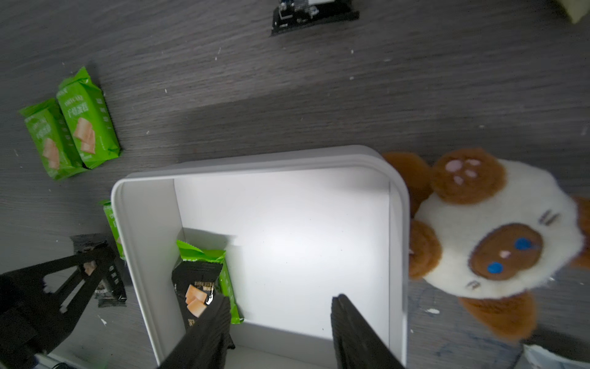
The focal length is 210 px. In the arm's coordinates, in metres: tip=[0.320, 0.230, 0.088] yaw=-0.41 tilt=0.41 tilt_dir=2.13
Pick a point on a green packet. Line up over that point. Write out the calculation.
Green packet: at (228, 280)
Where the gripper would land: (320, 233)
Offset right in the picture ≈ -0.081 m
Offset up in the picture ≈ -0.054 m
Picture right, in the arm's axes = (cos(yaw), sin(yaw)) = (cos(-0.41), sin(-0.41)) = (0.917, -0.399)
Picture up, in the arm's axes = (-sin(yaw), cos(yaw)) = (0.399, 0.917)
Move = offset right × picture right + offset up × picture up = -0.081 × (0.917, -0.399) + (-0.054) × (0.399, 0.917) = (-0.096, -0.017) m
New position = tip + move = (0.320, 0.230) + (-0.096, -0.017) = (0.224, 0.213) m
Distance to move = √((-0.096)² + (-0.017)²) = 0.097 m
Lined up already (within 0.02 m)? 0.097 ≥ 0.02, so no
